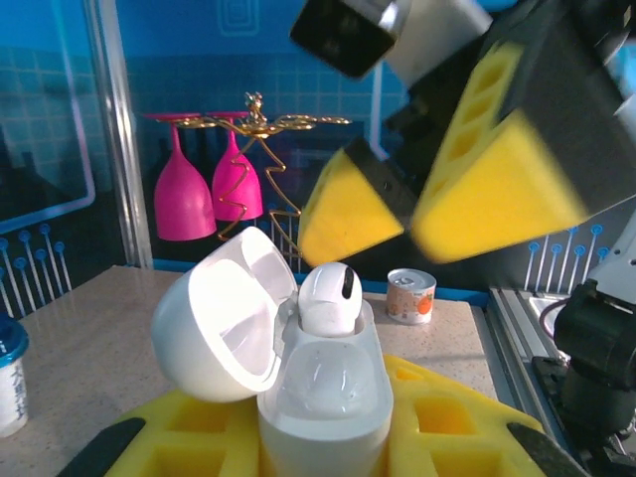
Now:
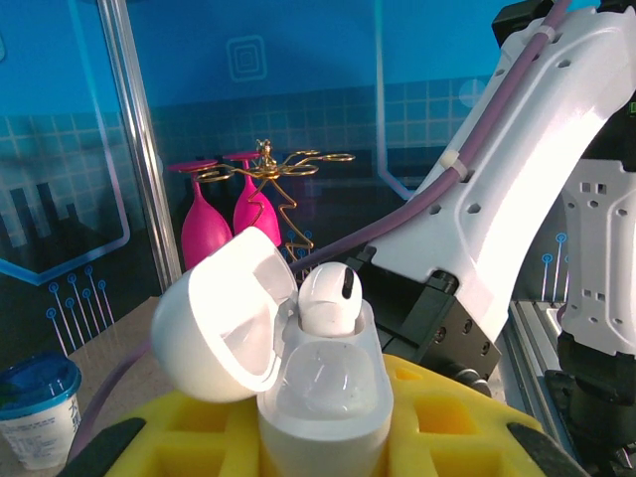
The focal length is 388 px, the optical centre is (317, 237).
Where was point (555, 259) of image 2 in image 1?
[541, 249]
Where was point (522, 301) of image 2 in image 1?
[504, 289]
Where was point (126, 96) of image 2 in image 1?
[99, 41]
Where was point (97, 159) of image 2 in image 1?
[62, 106]
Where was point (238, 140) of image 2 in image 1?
[221, 101]
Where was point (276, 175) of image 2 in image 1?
[266, 134]
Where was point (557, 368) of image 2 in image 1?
[544, 354]
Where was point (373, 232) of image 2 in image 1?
moved
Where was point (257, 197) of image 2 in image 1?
[241, 159]
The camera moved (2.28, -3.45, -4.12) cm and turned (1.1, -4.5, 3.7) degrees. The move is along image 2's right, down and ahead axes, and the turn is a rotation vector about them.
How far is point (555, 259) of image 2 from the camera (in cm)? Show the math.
Match in image 1: (541, 249)
Lens distortion: small
Without the rotation = (541, 249) rotated by (-1.1, 4.5, -3.7) degrees = (584, 241)
Disparity in x = 584 - 555 = 29 px
Pixels from centre = 584 - 317 = 267 px
Depth = (focal length * move right - pixels from centre * move ahead) / disparity = (388 * 2.28 - 267 * (-4.12)) / 29 = (884.64 - (-1100.04)) / 29 = 1984.68 / 29 = 68.4 cm
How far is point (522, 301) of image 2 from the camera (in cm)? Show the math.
Match in image 1: (504, 289)
Lens distortion: small
Without the rotation = (504, 289) rotated by (-1.1, 4.5, -3.7) degrees = (547, 285)
Disparity in x = 547 - 522 = 25 px
Pixels from centre = 547 - 317 = 230 px
Depth = (focal length * move right - pixels from centre * move ahead) / disparity = (388 * 2.28 - 230 * (-4.12)) / 25 = (884.64 - (-947.6)) / 25 = 1832.24 / 25 = 73.3 cm
